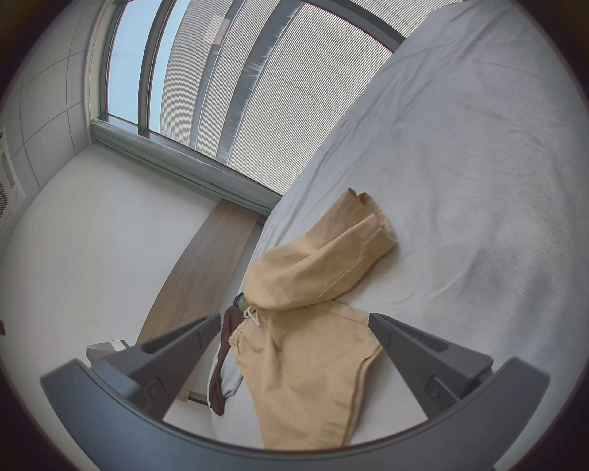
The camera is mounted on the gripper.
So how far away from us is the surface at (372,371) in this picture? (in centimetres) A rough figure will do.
The camera is 10 cm from the surface at (372,371).

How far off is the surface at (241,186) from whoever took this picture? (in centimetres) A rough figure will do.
126 cm or so.

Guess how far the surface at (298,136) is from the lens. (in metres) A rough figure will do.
It's 1.01 m away.

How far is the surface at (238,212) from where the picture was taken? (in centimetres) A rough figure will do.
Looks like 139 cm.

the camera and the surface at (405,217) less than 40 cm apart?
Yes

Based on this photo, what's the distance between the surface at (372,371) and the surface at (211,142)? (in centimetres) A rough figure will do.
Best guess: 158 cm.

